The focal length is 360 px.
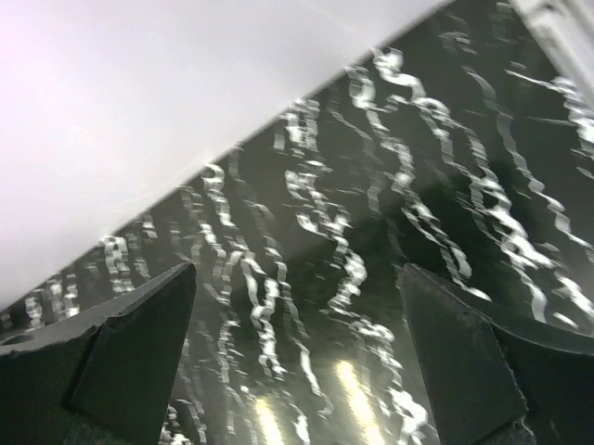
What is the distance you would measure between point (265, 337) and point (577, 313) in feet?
1.02

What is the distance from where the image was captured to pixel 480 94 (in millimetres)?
345

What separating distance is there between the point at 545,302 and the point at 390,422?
0.19 metres

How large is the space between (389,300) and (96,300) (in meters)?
0.46

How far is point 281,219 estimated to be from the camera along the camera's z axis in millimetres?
432

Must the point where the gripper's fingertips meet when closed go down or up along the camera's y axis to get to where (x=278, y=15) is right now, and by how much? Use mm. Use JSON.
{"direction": "up", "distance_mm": 196}

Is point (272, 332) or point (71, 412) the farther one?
point (272, 332)

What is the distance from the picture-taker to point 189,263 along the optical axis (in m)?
0.49

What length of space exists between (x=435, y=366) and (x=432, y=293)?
0.075 feet

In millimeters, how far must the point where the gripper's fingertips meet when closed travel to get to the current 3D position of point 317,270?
262

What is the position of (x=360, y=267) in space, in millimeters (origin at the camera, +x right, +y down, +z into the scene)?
(64, 44, 387)

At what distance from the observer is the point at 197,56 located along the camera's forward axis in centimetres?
30.6

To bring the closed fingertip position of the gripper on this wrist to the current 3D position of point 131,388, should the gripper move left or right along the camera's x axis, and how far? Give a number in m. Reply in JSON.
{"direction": "left", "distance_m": 0.043}

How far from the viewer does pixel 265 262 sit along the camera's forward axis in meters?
0.44

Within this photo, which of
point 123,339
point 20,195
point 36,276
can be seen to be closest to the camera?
point 123,339

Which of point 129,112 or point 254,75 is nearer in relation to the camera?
point 129,112

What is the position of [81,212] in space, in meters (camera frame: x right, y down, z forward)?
(-0.286, -0.018, 0.469)

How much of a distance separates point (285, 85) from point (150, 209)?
0.27 meters

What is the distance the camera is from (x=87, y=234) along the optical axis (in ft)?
1.75

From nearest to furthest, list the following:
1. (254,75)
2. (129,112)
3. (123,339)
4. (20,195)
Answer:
(123,339) → (129,112) → (254,75) → (20,195)

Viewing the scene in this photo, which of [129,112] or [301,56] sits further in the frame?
[301,56]

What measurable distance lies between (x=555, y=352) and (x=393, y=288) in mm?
316

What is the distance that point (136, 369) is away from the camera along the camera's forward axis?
3.85 inches

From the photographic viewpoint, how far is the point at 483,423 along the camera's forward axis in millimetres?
85

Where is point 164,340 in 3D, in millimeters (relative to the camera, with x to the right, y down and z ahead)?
(-44, 37, 118)

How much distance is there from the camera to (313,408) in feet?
1.32

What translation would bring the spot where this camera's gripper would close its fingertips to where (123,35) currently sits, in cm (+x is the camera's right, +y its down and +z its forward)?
(-12.6, -15.8, 11.1)
